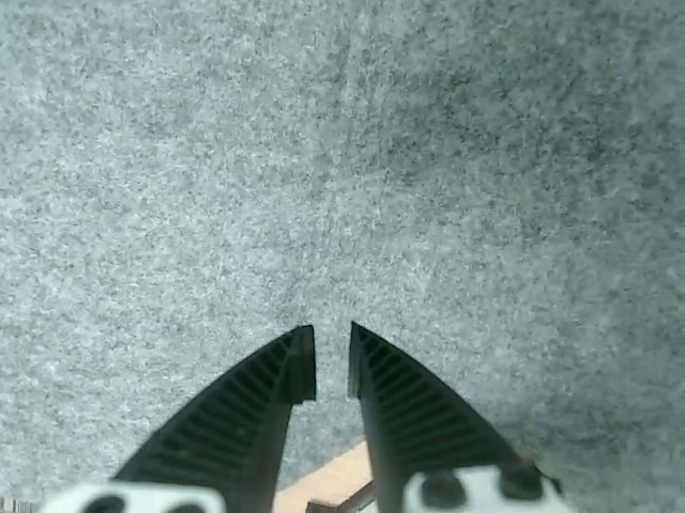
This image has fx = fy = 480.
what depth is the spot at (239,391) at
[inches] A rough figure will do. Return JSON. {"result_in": 4}
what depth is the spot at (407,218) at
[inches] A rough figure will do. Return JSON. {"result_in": 8}
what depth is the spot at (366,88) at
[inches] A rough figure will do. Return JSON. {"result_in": 7}
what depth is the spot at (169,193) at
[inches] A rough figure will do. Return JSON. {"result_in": 7}
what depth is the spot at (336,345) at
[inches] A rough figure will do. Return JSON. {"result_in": 8}
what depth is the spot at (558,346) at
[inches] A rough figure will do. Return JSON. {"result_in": 8}
